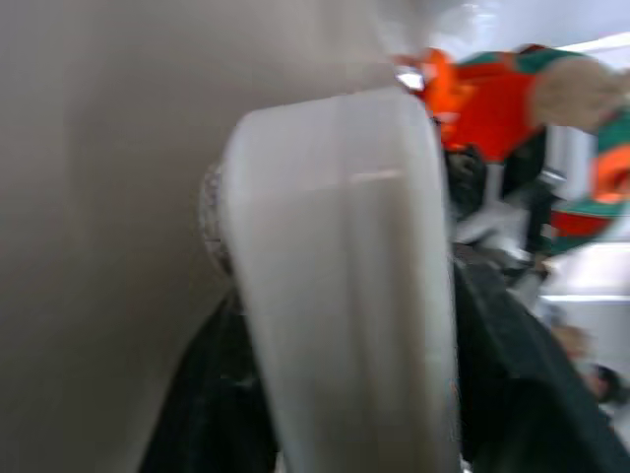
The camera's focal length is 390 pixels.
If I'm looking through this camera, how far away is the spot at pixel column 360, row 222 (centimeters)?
5.6
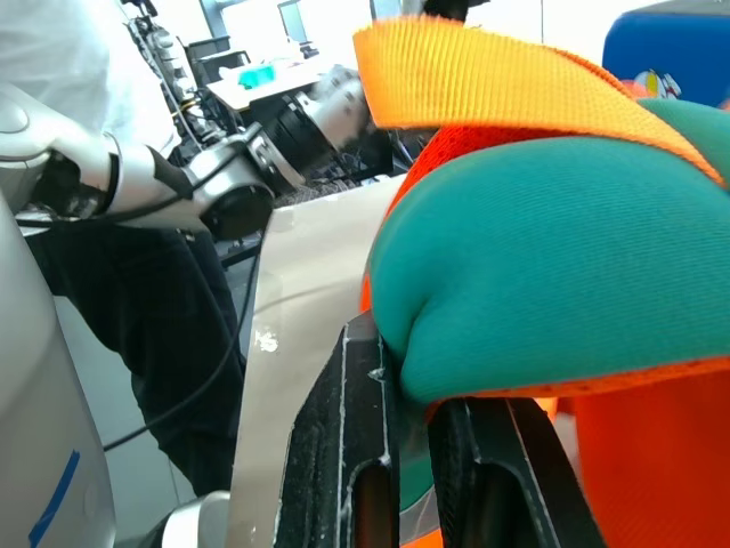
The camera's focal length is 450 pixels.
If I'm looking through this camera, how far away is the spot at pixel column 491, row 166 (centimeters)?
6.3
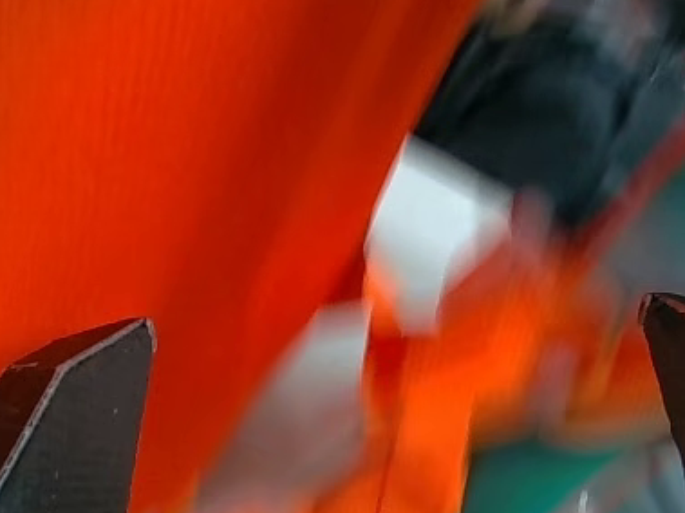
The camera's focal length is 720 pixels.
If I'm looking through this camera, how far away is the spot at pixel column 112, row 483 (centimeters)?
8.2
